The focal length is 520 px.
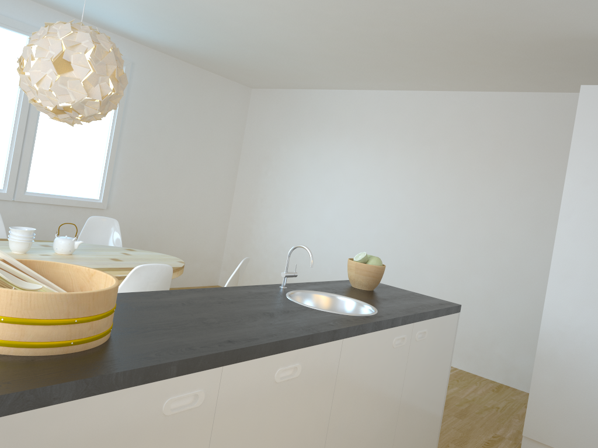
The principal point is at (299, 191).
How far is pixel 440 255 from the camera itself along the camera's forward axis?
5.18m

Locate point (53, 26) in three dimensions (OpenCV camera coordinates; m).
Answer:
(-1.46, -0.98, 3.07)

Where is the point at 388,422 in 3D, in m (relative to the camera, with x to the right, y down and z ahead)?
(0.38, 1.00, 2.23)

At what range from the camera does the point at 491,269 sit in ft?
16.0

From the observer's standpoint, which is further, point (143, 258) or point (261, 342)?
point (143, 258)

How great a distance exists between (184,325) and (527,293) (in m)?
3.98

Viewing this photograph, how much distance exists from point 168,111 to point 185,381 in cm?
505

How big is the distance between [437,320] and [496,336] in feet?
8.58

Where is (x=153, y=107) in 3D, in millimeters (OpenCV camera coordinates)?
(-1628, -941, 5797)

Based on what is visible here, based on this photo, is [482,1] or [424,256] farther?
[424,256]

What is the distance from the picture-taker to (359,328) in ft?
6.30

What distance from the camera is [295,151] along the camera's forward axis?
643 cm

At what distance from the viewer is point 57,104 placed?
3.05 meters

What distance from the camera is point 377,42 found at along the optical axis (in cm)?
414

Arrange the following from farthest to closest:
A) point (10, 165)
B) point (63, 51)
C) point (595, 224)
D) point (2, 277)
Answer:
1. point (10, 165)
2. point (595, 224)
3. point (63, 51)
4. point (2, 277)

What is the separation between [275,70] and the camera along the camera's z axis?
5.71m

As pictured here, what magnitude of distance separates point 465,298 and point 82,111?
12.4 feet

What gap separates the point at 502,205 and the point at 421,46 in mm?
1793

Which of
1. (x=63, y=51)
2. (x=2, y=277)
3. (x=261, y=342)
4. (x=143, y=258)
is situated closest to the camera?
(x=2, y=277)

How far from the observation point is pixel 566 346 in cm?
324

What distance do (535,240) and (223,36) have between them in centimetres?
339

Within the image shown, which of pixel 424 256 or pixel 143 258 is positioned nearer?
pixel 143 258

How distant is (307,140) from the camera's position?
6.34 metres
